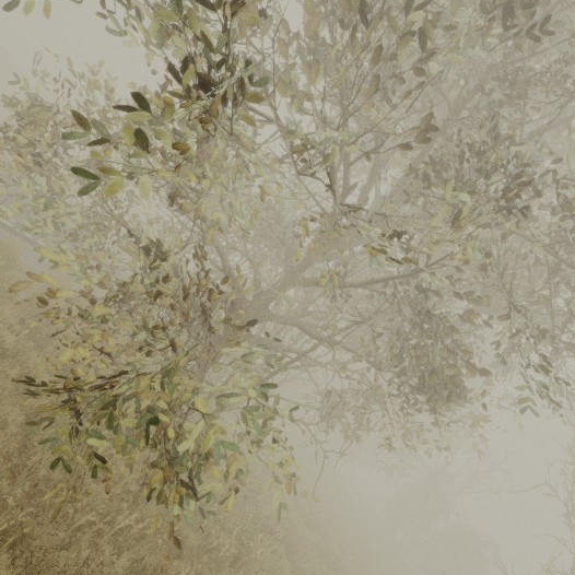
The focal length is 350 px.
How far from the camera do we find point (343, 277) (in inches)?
273

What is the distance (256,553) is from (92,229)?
800cm

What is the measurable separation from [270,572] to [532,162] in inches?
396

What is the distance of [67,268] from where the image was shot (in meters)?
4.00

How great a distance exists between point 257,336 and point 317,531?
956cm

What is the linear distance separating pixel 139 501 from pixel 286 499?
8.59m

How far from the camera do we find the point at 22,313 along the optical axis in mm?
7750

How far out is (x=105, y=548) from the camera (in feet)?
16.9

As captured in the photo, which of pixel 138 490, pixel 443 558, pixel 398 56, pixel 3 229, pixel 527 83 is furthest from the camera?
pixel 443 558

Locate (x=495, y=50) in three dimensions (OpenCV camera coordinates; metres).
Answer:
(3.61, -4.10, 5.77)

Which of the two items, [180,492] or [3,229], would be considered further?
[3,229]

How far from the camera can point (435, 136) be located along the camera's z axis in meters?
6.97

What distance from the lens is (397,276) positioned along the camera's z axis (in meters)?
6.30

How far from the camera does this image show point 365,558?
16073 mm

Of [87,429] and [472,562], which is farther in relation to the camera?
[472,562]

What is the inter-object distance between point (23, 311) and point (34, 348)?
4.59ft

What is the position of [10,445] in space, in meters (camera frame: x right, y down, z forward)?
(-4.09, 2.32, 5.41)

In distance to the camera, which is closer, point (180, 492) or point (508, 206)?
point (180, 492)

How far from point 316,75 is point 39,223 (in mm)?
4634

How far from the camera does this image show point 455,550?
24419 millimetres

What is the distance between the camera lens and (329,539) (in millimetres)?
14342

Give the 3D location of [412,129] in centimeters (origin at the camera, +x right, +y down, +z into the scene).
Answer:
(151, -190, 407)

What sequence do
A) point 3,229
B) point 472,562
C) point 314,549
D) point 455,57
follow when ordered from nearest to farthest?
point 455,57 < point 3,229 < point 314,549 < point 472,562
